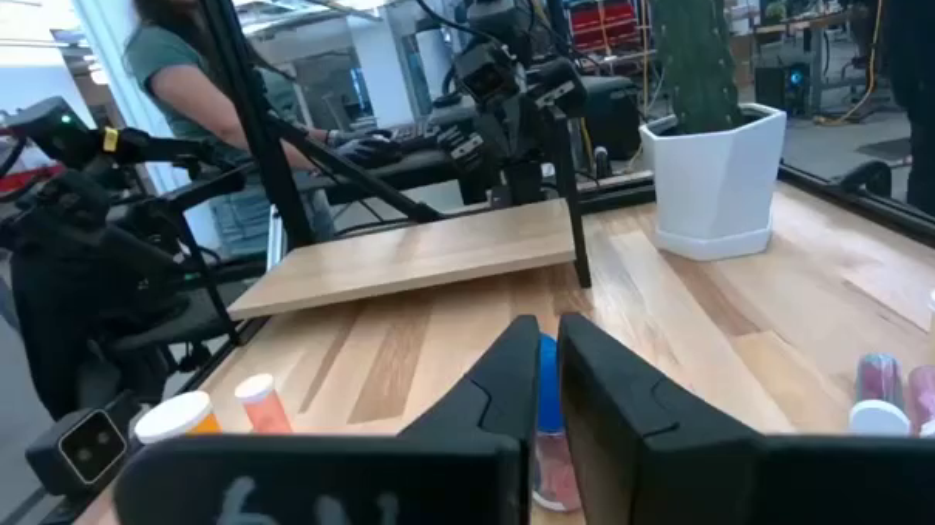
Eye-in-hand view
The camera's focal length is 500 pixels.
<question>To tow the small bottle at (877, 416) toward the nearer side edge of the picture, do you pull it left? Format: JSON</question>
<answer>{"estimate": "no"}</answer>
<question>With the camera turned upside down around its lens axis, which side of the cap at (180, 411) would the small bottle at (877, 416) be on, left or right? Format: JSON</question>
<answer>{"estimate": "left"}</answer>
